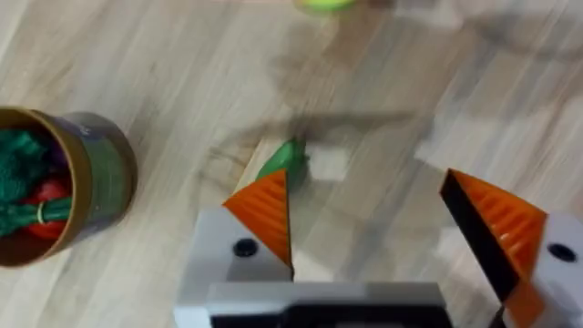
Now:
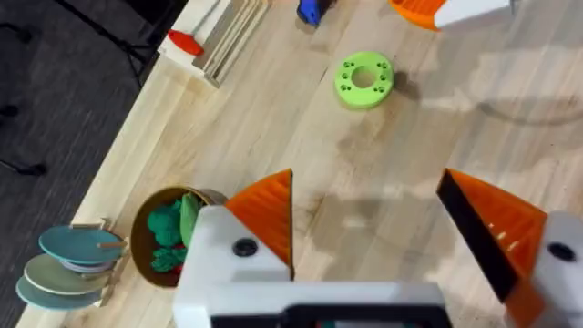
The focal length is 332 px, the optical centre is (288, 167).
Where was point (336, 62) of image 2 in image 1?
out of view
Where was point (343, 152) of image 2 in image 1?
[291, 77]
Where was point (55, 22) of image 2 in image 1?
out of view
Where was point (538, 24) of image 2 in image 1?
out of view
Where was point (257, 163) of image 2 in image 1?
[164, 86]
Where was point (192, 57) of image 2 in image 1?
out of view
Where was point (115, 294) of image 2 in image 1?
out of view
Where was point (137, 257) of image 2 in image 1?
out of view
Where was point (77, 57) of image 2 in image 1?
out of view
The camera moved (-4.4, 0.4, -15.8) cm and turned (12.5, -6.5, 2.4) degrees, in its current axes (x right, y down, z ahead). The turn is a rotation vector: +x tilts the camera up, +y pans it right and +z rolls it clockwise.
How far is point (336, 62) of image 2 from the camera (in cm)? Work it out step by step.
Same point in image 1: out of view, so can't triangulate
Depth ~ 54.2 cm
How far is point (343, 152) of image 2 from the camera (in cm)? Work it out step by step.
Same point in image 1: (291, 77)
Lens distortion: small
With the camera's turn undone = (291, 77) rotated by (-12.5, 6.5, -2.4) degrees = (326, 150)
Disparity in x = 326 - 343 = -17 px
Pixels from centre = 326 - 288 = 38 px
Depth = (focal length * move right - pixels from centre * move ahead) / disparity = (332 * (-4.4) - 38 * (-15.8)) / (-17) = (-1460.8 - (-600.4)) / (-17) = -860.4 / (-17) = 50.6 cm
